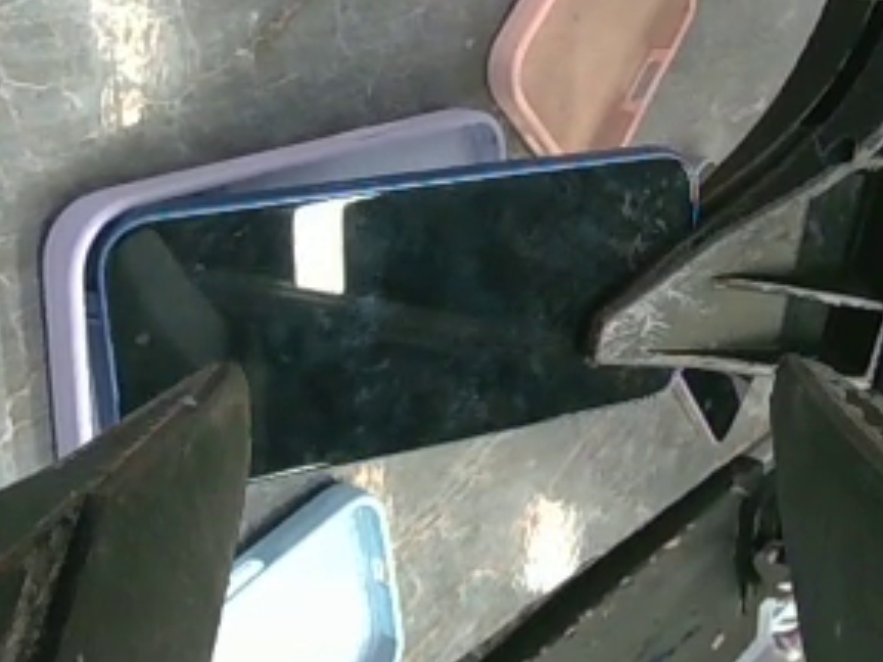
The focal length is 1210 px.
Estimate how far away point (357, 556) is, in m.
0.359
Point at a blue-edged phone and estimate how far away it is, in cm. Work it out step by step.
Position in the image: (397, 314)
Opposite edges: (95, 356), (620, 286)
Span in pixels = √((620 - 95)² + (356 - 286)²) = 530 px
True span ≈ 12.7 cm
Depth = focal length · true span / span in pixels = 1210 · 12.7 / 530 = 29.0 cm
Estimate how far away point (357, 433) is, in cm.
28.6
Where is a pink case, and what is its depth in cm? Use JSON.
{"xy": [602, 19], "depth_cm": 40.9}
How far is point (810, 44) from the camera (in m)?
0.332
